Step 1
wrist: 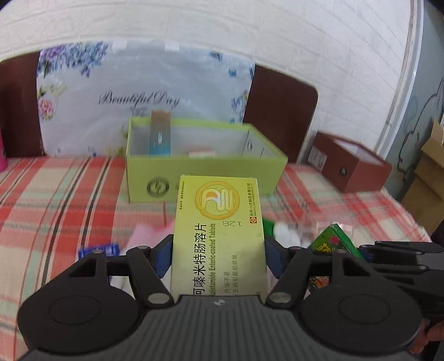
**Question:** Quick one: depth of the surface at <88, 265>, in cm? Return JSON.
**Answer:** {"result_cm": 7.6}

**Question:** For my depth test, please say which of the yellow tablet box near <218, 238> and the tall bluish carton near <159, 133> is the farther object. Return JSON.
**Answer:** {"result": "tall bluish carton"}

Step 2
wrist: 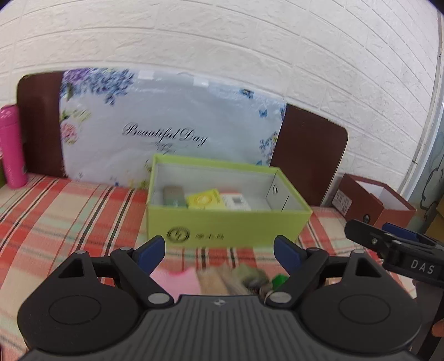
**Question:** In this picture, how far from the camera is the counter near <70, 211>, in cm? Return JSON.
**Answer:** {"result_cm": 31.7}

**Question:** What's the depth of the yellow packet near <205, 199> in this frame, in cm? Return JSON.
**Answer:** {"result_cm": 40.5}

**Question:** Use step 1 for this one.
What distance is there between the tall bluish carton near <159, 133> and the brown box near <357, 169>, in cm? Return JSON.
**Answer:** {"result_cm": 48.4}

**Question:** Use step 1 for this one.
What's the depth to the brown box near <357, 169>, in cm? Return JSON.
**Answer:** {"result_cm": 44.9}

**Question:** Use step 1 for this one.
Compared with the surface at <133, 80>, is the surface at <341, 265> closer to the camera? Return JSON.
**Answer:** {"result": true}

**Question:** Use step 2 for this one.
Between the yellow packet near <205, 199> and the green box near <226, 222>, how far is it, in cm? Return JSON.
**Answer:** {"result_cm": 10.9}

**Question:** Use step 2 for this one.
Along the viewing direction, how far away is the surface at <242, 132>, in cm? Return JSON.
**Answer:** {"result_cm": 41.8}

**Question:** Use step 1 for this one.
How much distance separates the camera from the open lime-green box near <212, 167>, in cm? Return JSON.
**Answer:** {"result_cm": 31.8}

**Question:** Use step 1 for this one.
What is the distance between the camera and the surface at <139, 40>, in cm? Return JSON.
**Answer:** {"result_cm": 31.4}

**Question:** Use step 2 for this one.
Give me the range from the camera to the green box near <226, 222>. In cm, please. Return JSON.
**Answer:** {"result_cm": 30.7}

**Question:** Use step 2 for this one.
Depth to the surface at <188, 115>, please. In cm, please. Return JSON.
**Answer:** {"result_cm": 38.3}

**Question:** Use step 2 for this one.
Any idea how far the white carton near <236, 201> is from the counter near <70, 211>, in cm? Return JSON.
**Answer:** {"result_cm": 34.3}

